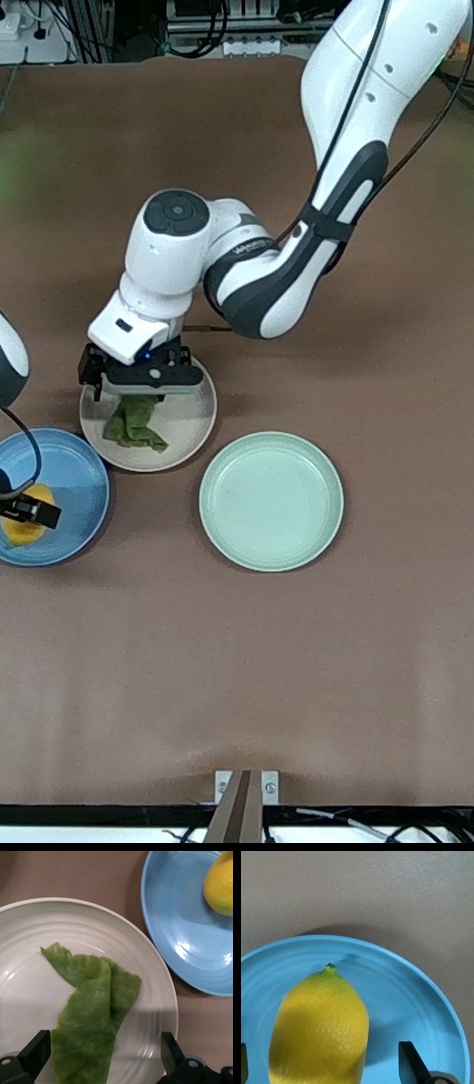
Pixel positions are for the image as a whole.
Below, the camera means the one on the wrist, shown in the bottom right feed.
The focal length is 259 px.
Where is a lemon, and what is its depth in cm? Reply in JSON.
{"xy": [319, 1038], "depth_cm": 13.3}
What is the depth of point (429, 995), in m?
0.169
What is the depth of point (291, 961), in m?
0.176
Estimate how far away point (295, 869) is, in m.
0.177
